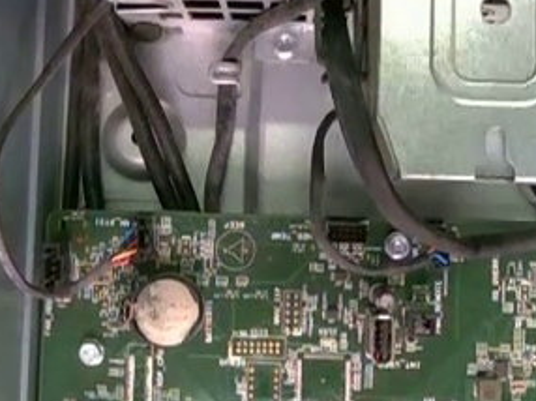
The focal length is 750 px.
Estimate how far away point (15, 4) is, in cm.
21.1
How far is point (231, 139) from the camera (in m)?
0.25
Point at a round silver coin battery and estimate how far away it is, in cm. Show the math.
Location: (165, 304)
Opposite edges: (140, 334), (194, 280)
Size in the image = √((194 - 140)² + (334 - 280)²) = 76 px
Physical size ≈ 2.3 cm
Depth = focal length × physical size / size in the image = 750 × 2.3 / 76 = 22.7 cm
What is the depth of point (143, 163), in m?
0.25
